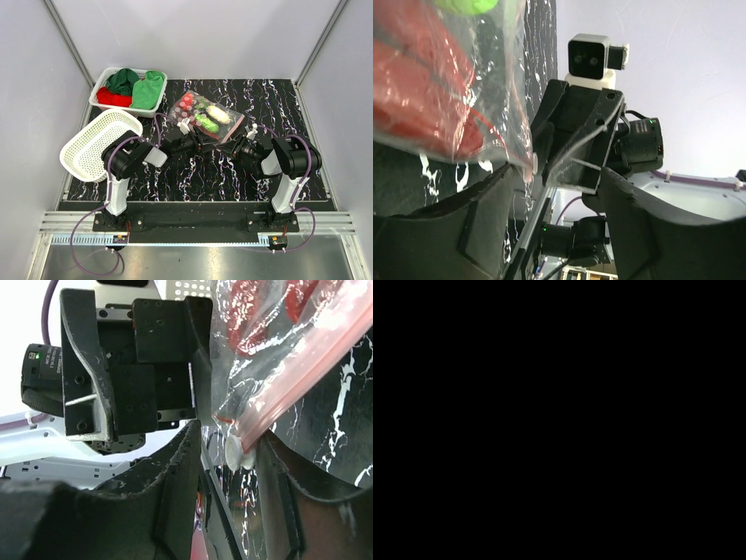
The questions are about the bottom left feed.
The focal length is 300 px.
[INFO] required lateral move for the pink zip strip at (x=363, y=301): right
[INFO] sideways alignment to the white zip slider at (x=237, y=453): right 0.6 cm
